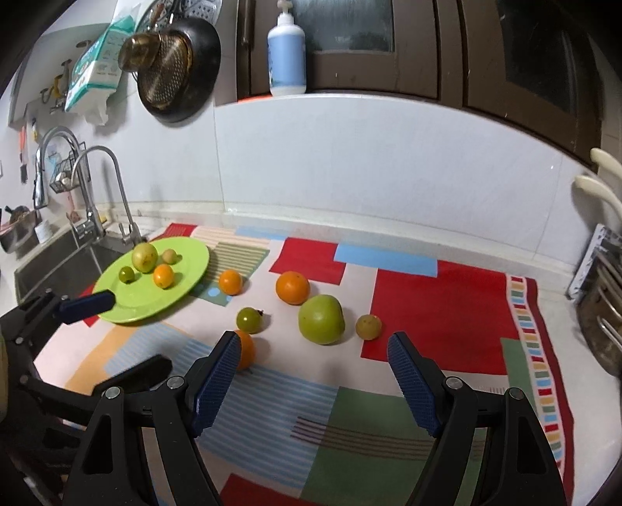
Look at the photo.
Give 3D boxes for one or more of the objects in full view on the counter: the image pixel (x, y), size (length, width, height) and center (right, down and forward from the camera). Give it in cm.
- green apple: [321, 320]; [4.0, 3.5, 4.4]; [0.9, 7.2, 22.7] cm

